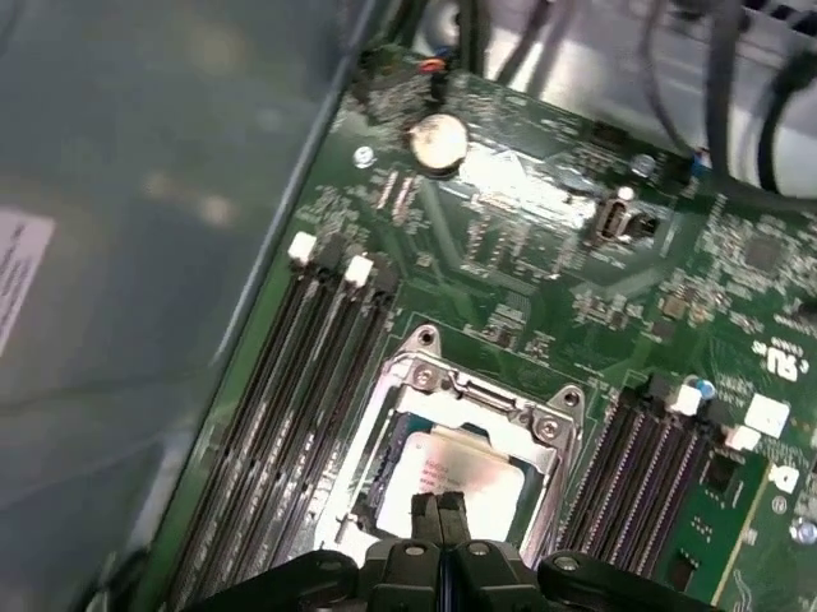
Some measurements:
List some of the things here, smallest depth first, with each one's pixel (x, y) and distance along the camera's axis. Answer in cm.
- gray metal panel: [162, 142], 10.2 cm
- black cable: [732, 31], 12.3 cm
- black memory slot: [693, 462], 17.5 cm
- black memory slot: [670, 453], 17.6 cm
- black memory slot: [646, 450], 17.7 cm
- black memory slot: [612, 488], 17.8 cm
- metal CPU socket: [428, 423], 17.8 cm
- black memory slot: [607, 454], 17.9 cm
- black memory slot: [277, 394], 18.3 cm
- black memory slot: [328, 429], 18.4 cm
- black memory slot: [262, 529], 18.4 cm
- green motherboard: [564, 247], 18.5 cm
- black memory slot: [217, 491], 18.5 cm
- black cable: [799, 72], 19.2 cm
- black cable: [474, 18], 19.6 cm
- black cable: [645, 49], 20.0 cm
- black cable: [538, 18], 20.3 cm

